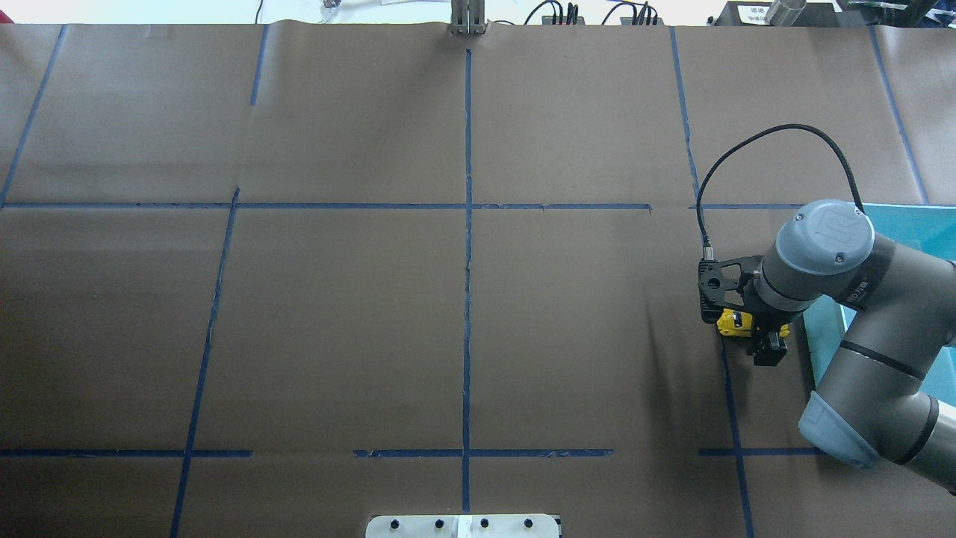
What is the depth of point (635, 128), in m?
0.960
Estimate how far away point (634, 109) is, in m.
0.975
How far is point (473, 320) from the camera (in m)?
0.827
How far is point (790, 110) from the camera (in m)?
0.977
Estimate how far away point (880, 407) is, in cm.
49.6
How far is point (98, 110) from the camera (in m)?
0.957
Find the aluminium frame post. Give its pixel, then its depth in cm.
(468, 16), 99.1 cm
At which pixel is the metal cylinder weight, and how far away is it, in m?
(780, 13), 1.080 m
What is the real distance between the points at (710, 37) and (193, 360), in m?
1.097
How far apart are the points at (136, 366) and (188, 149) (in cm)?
38.7
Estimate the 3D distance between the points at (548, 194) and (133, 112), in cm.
77.2
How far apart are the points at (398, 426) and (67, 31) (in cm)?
101.7
